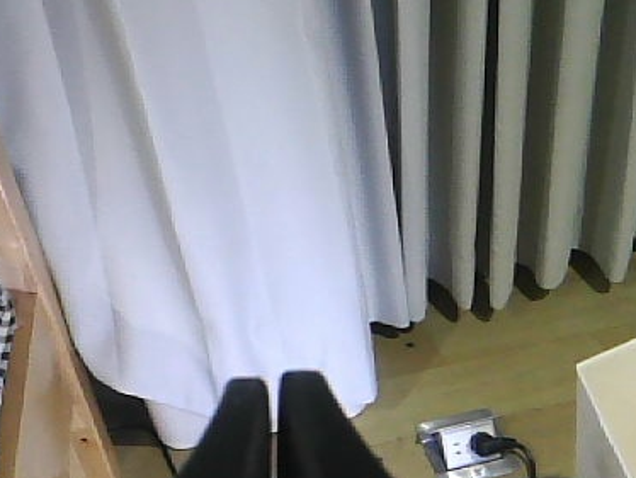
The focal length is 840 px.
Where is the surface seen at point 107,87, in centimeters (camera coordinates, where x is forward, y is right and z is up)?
(98.7, -24.9, 18.0)

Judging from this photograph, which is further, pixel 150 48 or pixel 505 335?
pixel 505 335

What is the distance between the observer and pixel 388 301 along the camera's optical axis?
141.8 centimetres

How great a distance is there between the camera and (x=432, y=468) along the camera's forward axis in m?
1.26

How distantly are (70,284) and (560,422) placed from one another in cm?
75.5

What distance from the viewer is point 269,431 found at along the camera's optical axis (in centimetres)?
10.0

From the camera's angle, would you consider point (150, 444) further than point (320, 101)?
Yes

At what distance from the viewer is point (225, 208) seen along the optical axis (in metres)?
1.08

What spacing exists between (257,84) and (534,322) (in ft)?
2.38

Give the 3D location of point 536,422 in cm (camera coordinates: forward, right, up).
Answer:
(131.2, 33.0, -27.9)

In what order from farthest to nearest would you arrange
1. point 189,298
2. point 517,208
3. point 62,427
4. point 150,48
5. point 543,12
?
point 517,208 → point 543,12 → point 189,298 → point 62,427 → point 150,48

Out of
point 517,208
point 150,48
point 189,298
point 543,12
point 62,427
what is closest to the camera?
point 150,48

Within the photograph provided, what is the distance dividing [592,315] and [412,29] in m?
0.64

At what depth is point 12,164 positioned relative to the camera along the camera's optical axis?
1009 mm

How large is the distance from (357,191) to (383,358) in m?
0.34

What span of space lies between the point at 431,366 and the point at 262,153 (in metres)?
0.55

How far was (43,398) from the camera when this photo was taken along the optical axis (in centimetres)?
94.5

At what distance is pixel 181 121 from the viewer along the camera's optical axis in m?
1.00

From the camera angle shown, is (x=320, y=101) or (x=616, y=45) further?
(x=616, y=45)

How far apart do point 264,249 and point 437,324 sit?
495 mm

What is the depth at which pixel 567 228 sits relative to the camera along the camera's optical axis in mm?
1433

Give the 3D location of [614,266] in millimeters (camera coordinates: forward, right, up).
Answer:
(1482, 506, -46)

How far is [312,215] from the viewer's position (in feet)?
3.68
